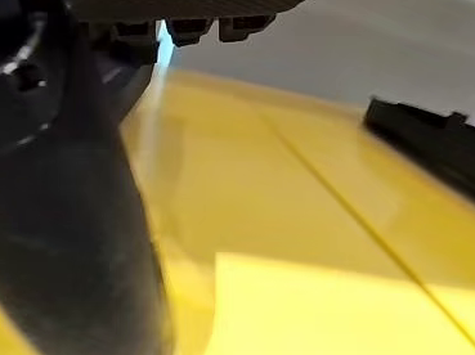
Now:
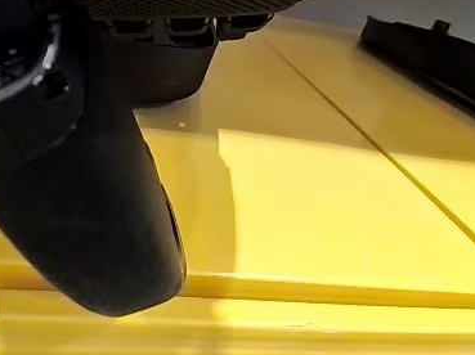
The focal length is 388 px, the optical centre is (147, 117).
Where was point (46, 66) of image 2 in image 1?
moved
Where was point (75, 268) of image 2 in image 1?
on the gripper
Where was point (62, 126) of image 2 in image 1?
on the gripper
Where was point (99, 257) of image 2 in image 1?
on the gripper
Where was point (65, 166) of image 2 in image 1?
on the gripper
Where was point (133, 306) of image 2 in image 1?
on the gripper
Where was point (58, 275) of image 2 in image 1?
on the gripper
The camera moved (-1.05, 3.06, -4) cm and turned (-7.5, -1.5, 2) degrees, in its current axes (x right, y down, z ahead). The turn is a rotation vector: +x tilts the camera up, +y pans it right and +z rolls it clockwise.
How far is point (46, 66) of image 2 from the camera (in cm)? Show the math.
Same point in image 1: it moved, so can't triangulate
Estimated depth ~ 5.3 cm
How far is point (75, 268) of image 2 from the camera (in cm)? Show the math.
Same point in image 1: it moves with the camera, so can't triangulate
Estimated depth ~ 6.7 cm
